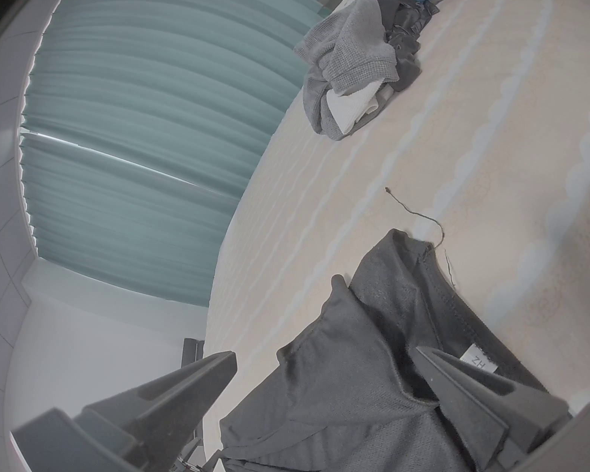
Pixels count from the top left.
Which of point column 251, row 163 and point column 373, row 111 is at the greater distance from the camera? Point column 251, row 163.
Is point column 230, row 360 or is point column 456, row 205 the farther one from the camera? Point column 456, row 205.
What distance separates point column 158, row 235 from point column 489, row 272? A rough figure will do. Roughly 219 centimetres.
Give me the depth of point column 158, row 235. A rough figure will do. Roughly 172 centimetres.
How far is point column 489, row 272 from me, looking through this camera? A rough figure will do. Roughly 8 centimetres.
If I'm looking through this camera, how far away is point column 252, row 292? A rough figure will do. Roughly 44 centimetres.
what's the real distance point column 230, row 360 to point column 456, row 205
A rough figure will do. Roughly 17 centimetres.
What is the true 3D distance from point column 251, row 163 to point column 252, row 292? A rough figure will do. Roughly 128 centimetres.
